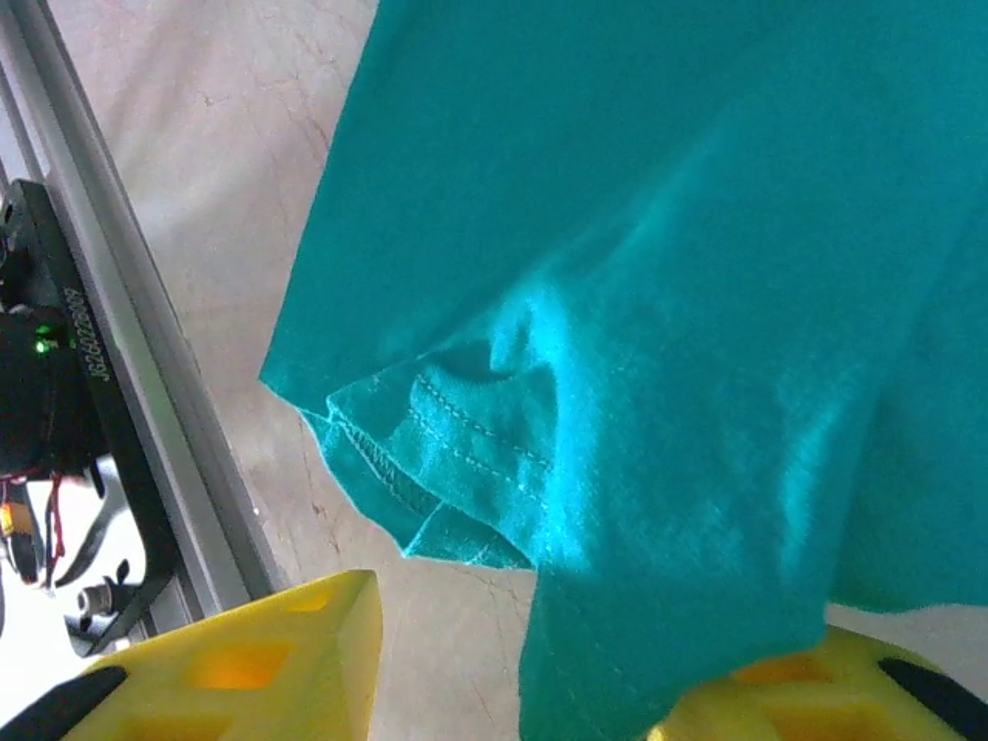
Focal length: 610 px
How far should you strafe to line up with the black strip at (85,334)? Left: 155mm
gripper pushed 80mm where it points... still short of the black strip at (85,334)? Yes
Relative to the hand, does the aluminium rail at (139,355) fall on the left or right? Left
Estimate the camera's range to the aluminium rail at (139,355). 212mm
